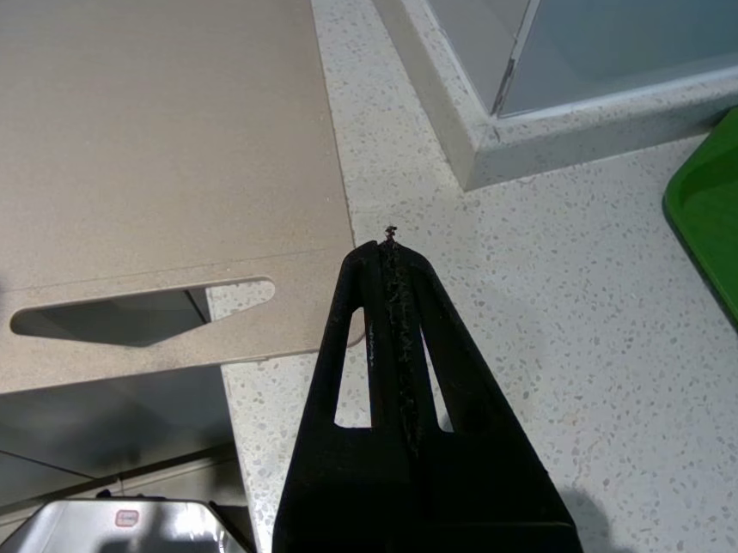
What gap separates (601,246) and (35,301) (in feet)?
1.097

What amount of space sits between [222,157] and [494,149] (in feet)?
0.553

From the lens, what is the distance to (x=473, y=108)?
323 millimetres

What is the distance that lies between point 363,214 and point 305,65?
128 millimetres

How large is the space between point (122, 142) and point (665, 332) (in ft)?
1.147

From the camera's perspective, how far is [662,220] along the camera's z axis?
1.144 feet

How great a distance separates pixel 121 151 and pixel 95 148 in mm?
18

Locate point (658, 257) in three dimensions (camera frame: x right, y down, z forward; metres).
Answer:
(0.171, -0.011, 0.338)

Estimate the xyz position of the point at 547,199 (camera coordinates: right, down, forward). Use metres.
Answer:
(0.110, -0.047, 0.352)

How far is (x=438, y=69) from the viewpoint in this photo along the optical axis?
1.106 ft

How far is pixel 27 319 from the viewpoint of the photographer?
1.026 ft

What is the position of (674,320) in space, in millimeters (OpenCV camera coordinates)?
(171, 25, 320)

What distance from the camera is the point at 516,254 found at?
1.098 feet

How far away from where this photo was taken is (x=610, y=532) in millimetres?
266

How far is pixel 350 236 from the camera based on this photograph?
334mm

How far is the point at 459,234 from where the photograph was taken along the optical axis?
0.340 meters

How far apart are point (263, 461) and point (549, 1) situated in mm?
258

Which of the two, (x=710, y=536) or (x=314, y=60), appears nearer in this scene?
(x=710, y=536)

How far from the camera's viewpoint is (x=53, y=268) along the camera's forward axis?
1.041ft

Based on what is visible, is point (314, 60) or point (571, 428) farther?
point (314, 60)
